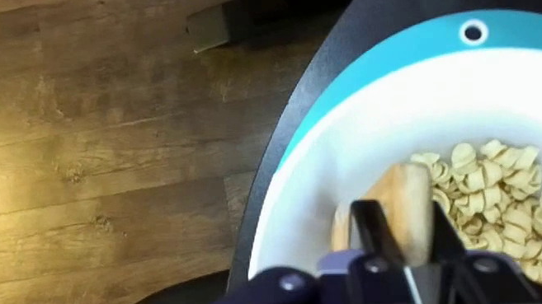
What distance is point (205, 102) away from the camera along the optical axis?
130.3 cm

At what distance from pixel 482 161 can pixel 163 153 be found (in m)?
0.990

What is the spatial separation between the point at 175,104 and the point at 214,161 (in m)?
0.150

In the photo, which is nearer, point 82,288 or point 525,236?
point 525,236

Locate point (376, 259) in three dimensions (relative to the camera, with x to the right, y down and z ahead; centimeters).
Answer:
(2.2, 2.3, 12.6)

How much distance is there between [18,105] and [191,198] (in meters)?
0.449

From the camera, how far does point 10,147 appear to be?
137.2 cm

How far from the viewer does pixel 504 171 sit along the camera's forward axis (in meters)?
0.392

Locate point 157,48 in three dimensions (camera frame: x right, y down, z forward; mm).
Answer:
(-243, -223, 1331)

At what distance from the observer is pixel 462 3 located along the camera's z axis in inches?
19.52

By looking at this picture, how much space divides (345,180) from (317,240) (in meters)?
0.043

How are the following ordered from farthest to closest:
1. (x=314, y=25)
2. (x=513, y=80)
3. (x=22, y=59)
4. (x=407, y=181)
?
1. (x=22, y=59)
2. (x=314, y=25)
3. (x=513, y=80)
4. (x=407, y=181)

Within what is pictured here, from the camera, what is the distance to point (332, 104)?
345mm

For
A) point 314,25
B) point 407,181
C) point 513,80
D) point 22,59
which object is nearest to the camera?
point 407,181

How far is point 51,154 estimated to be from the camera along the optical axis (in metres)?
1.354

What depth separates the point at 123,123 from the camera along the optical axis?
133.1cm

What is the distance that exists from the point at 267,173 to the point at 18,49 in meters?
1.074

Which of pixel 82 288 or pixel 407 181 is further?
pixel 82 288

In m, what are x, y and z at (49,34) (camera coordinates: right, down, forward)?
(-0.489, -0.259, 1.376)

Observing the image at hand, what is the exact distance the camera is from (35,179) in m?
1.356

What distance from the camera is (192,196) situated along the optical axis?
1291mm

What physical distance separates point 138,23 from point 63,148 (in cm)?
31.9

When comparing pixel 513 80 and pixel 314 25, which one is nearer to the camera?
pixel 513 80
